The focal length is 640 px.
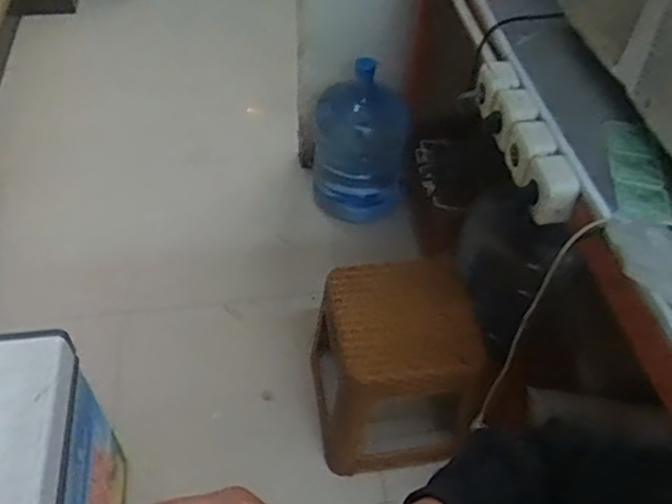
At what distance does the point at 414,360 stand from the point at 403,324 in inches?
3.16

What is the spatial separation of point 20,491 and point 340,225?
1433 millimetres

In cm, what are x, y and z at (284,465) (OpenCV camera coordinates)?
(-13.2, 54.9, 165.7)

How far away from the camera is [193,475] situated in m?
1.614

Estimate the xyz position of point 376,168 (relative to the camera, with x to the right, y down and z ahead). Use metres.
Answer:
(0.114, -0.237, 1.829)

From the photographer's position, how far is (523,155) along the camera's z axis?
3.182 feet

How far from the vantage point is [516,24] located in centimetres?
119.0

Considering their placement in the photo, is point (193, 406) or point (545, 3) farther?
point (193, 406)

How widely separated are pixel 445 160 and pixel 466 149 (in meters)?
0.100

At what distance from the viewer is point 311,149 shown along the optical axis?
1933 mm

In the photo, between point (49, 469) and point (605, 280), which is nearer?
point (49, 469)

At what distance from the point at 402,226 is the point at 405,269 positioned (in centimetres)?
52.5

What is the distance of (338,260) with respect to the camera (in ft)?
6.335

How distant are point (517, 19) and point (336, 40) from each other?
97.6cm

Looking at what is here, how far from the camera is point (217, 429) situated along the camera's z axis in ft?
5.369

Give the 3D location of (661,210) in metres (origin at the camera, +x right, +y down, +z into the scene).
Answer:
(0.413, -0.053, 0.818)

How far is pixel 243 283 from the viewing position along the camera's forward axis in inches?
76.41

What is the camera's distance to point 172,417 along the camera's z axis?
1.617 metres

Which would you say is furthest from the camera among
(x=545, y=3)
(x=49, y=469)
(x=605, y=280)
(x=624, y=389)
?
(x=624, y=389)

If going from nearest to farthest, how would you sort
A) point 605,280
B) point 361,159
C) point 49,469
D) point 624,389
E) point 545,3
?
1. point 49,469
2. point 605,280
3. point 545,3
4. point 624,389
5. point 361,159

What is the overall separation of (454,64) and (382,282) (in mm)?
478

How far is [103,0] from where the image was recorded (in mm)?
2535

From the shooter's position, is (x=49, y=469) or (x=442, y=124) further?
(x=442, y=124)
